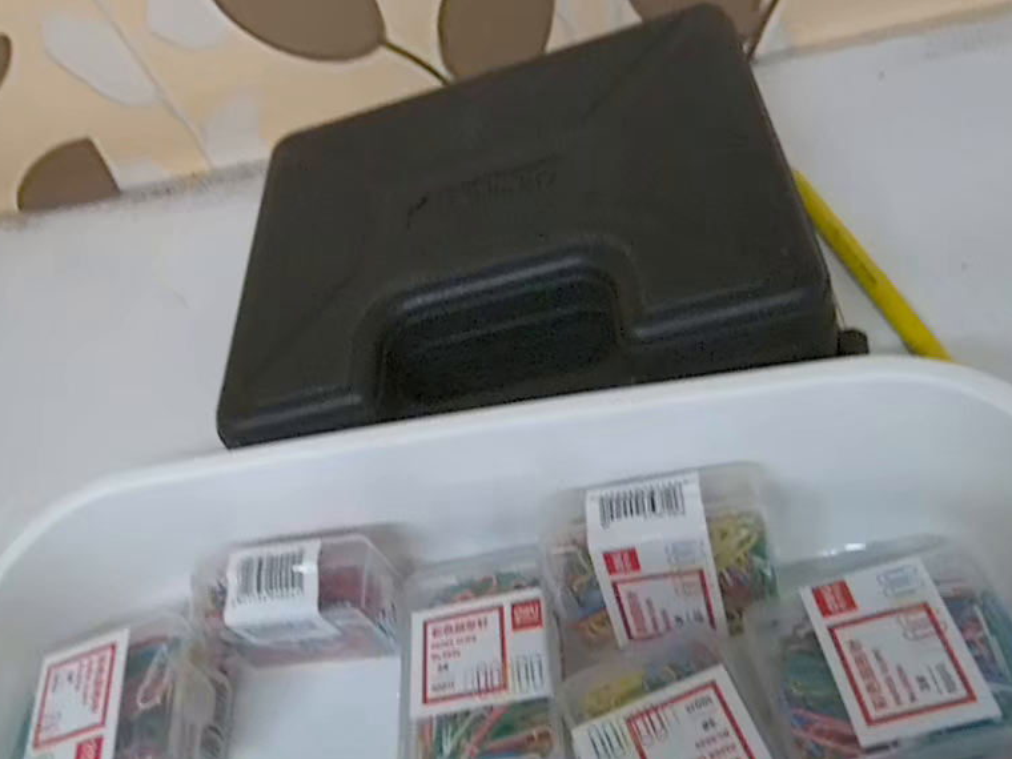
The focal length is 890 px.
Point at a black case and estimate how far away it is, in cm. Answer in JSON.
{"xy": [545, 231], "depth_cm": 34.7}
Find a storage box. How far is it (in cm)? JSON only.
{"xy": [900, 446], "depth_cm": 26.6}
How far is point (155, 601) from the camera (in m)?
0.36
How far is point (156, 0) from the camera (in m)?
0.54
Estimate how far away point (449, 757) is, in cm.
27.5
